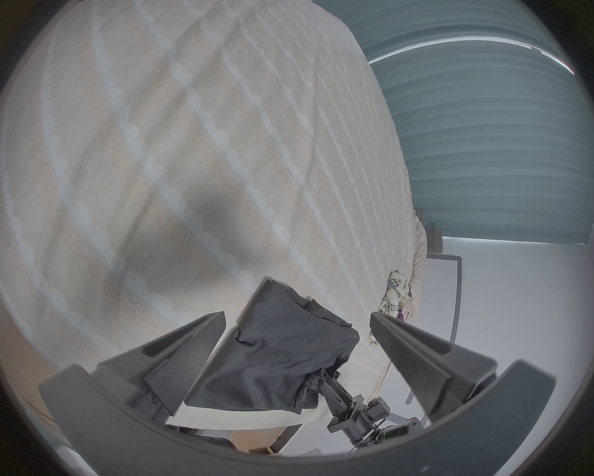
Q: the spot at x=289, y=297 vs the spot at x=186, y=224, which is further away
Reply in plain English.
A: In this photo, of the spot at x=289, y=297 and the spot at x=186, y=224, the more distant one is the spot at x=289, y=297.
Q: the spot at x=327, y=343 vs the spot at x=377, y=120, which is further away
Reply in plain English.
A: In this photo, of the spot at x=327, y=343 and the spot at x=377, y=120, the more distant one is the spot at x=377, y=120.
Q: the spot at x=385, y=294 vs the spot at x=284, y=158, which is further away
Reply in plain English.
A: In this photo, of the spot at x=385, y=294 and the spot at x=284, y=158, the more distant one is the spot at x=385, y=294.
Q: How far is the spot at x=346, y=301 from me, looking through this camera? Answer in cm. Reply in plain English.
A: The spot at x=346, y=301 is at a depth of 35.4 centimetres.
